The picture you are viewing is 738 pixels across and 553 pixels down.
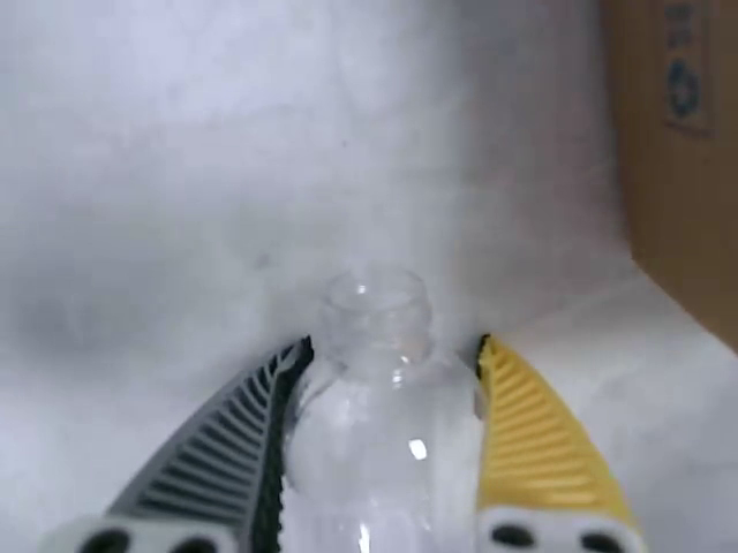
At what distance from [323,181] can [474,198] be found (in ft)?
0.106

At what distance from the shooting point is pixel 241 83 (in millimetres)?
101

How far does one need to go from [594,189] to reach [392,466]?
71 mm

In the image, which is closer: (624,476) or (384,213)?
(384,213)

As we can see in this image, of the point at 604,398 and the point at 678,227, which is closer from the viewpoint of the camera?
the point at 678,227

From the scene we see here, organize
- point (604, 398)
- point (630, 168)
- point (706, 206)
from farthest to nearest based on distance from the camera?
1. point (604, 398)
2. point (630, 168)
3. point (706, 206)

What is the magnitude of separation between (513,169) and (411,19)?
36 mm

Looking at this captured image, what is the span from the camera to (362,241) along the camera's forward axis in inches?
4.54

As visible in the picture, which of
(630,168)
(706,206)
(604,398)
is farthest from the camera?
(604,398)

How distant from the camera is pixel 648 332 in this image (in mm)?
126

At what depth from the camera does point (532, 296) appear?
0.121 m

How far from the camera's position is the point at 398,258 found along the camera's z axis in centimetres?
11.7

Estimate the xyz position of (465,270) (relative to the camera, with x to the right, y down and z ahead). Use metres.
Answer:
(0.021, -0.002, 0.118)

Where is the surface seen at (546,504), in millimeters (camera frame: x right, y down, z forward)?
(27, 35, 81)

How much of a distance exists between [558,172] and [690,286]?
0.112 ft

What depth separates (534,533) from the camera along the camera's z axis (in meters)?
0.074

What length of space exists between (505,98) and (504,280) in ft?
0.130

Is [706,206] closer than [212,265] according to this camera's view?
Yes

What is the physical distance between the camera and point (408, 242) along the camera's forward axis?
0.379 feet

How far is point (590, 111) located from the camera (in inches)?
4.14

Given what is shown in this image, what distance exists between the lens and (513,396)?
103 millimetres

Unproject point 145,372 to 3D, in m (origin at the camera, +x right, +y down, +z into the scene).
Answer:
(-0.054, 0.023, 0.126)
